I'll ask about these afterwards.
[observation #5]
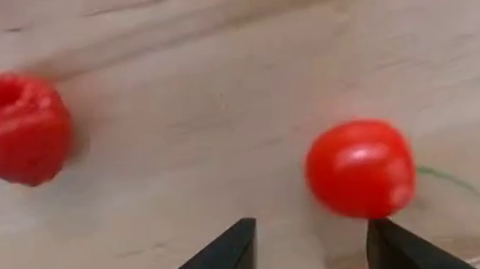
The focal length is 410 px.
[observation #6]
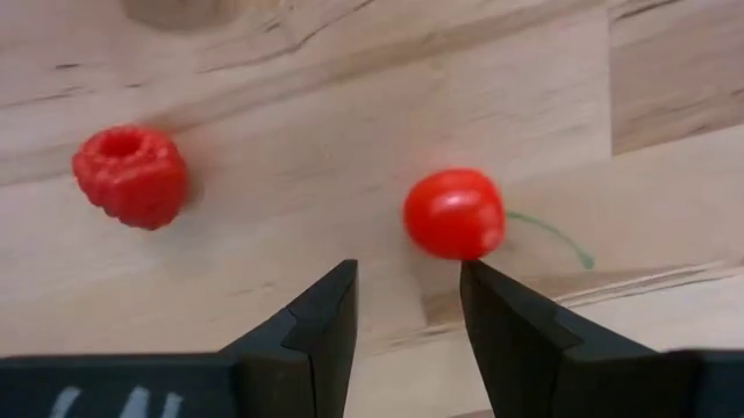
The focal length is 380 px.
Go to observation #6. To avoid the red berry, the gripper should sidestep right.
